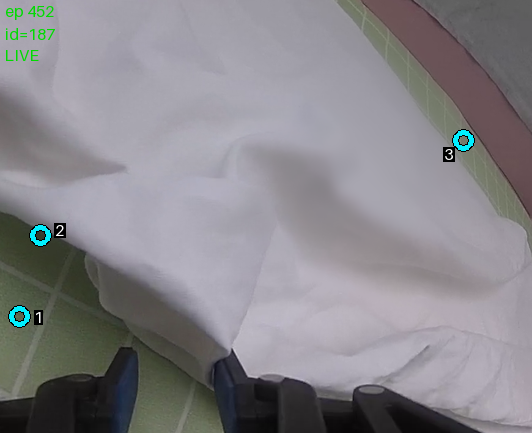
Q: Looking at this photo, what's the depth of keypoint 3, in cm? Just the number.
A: 53.3
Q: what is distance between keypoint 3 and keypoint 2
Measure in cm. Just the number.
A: 51.0
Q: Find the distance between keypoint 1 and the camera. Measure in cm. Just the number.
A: 15.6
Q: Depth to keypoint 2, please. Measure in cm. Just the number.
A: 17.1
